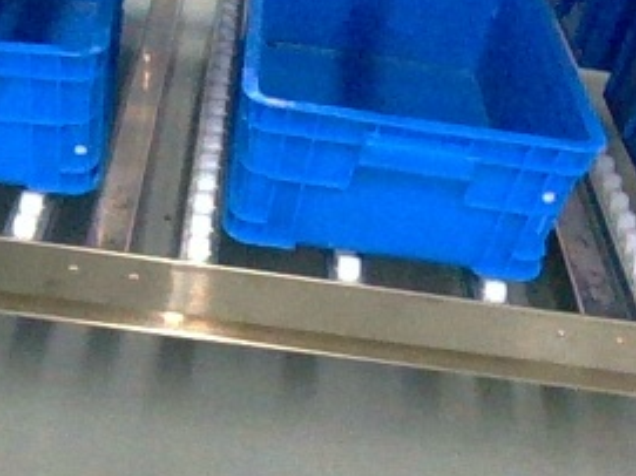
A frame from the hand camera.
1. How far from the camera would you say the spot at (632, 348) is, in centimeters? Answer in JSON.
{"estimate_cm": 95.6}
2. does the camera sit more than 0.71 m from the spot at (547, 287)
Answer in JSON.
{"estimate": true}
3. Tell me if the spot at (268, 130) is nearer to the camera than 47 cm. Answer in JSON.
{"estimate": false}
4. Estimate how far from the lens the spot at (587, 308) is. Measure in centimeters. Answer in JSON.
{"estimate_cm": 95.8}
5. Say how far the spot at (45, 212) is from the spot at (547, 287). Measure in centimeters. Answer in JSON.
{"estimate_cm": 53.2}
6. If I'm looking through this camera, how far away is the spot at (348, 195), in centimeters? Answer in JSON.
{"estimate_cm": 92.3}
